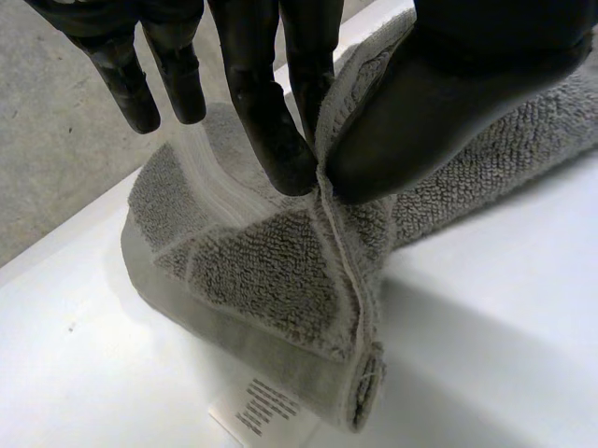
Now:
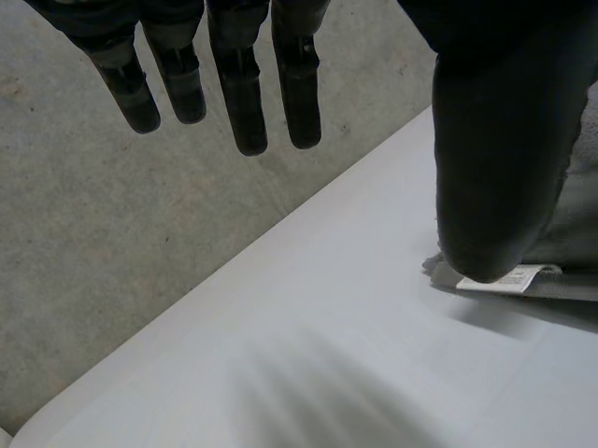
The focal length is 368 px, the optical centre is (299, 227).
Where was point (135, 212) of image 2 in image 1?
[24, 92]
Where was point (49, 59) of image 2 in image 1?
out of view
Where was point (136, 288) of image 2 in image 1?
[36, 187]
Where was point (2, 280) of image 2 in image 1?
out of view
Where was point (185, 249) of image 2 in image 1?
[95, 143]
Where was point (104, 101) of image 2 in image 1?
out of view
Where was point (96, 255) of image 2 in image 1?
out of view
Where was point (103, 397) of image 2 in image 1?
out of view
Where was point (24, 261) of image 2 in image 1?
out of view
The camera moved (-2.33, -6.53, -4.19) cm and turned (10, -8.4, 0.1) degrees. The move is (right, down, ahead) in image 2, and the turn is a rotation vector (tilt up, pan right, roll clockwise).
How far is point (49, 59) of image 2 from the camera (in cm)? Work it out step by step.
In image 1: out of view, so can't triangulate
Estimated depth ≈ 54.3 cm
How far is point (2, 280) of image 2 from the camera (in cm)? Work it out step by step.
In image 1: out of view, so can't triangulate
Estimated depth ≈ 54.2 cm
